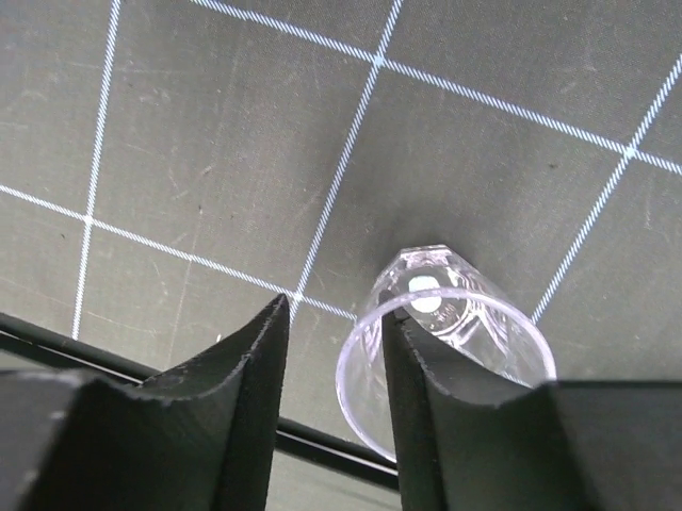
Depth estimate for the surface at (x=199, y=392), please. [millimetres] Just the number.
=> 66
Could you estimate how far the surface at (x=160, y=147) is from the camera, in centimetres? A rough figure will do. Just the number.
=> 18
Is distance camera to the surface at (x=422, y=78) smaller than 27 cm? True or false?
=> True.
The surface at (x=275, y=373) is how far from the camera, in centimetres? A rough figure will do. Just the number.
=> 11
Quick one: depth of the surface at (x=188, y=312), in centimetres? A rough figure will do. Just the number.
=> 21
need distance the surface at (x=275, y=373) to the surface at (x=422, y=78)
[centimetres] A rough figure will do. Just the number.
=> 12
